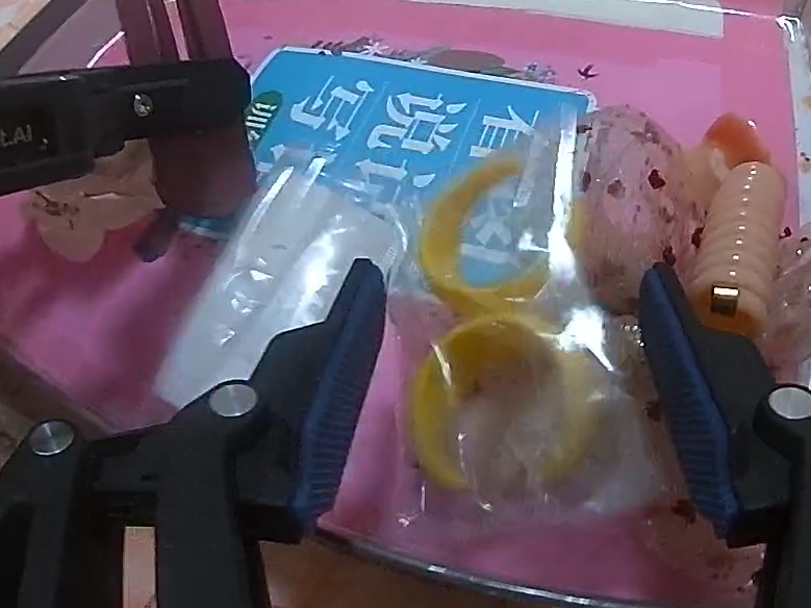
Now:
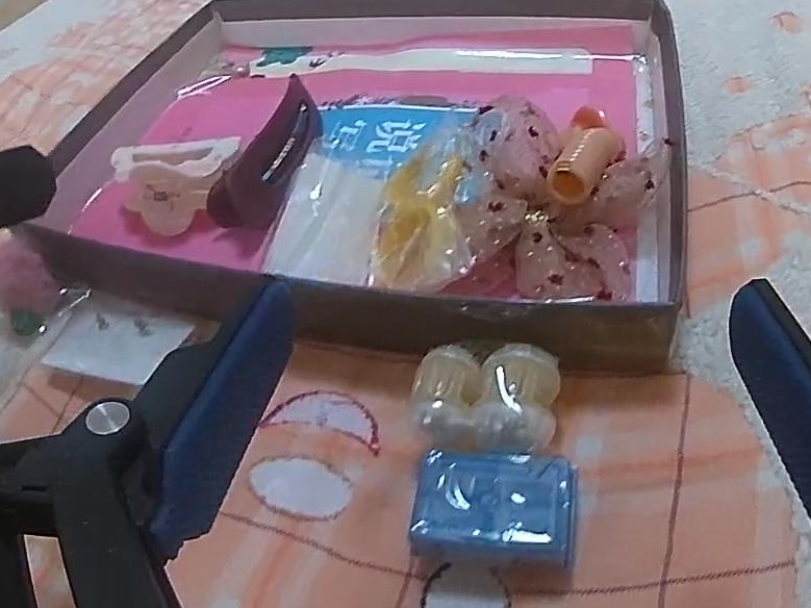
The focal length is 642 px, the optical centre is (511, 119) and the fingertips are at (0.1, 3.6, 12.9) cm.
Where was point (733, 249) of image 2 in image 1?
out of view
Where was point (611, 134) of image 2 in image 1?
[774, 178]
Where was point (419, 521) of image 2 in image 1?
out of view
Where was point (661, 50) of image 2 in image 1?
out of view
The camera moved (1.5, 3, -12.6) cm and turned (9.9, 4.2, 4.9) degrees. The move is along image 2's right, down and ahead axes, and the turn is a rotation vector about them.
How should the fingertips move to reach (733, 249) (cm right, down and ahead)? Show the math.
In image 1: out of view, so can't triangulate
Depth ≈ 24.4 cm
Right of the camera ≈ 8.9 cm
Down from the camera ≈ 5.2 cm
From the fingertips = (right, down, depth) − fingertips = (8.9, 5.2, 24.4) − (0.1, 3.6, 12.9) = (8.8, 1.6, 11.5) cm
If I closed now, would that point be between the fingertips? no
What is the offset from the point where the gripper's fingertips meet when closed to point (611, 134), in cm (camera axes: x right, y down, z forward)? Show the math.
In image 1: (774, 178)
Lens distortion: noticeable, but triangulation still works here
With the camera's turn undone = (774, 178) rotated by (-9.9, -4.2, -4.9) degrees = (736, 268)
Disparity in y = 268 − 134 = 134 px
Pixels from centre = 268 − 119 = 149 px
Depth = (focal length × move down − pixels from centre × move ahead) / disparity = (642 × 3 − 149 × (-12.6)) / 134 = (1926 − (-1877.4)) / 134 = 3803.4 / 134 = 28.4 cm
Right of the camera = (x − centre x) × depth / focal length = (611 − 511) × 28.4 / 642 = 4.4 cm
Down from the camera = (y − centre y) × depth / focal length = (134 − 119) × 28.4 / 642 = 0.7 cm
From the fingertips = (right, down, depth) − fingertips = (4.4, 0.7, 28.4) − (0.1, 3.6, 12.9) = (4.3, -2.9, 15.5) cm
If I closed now, would that point be between the fingertips? no
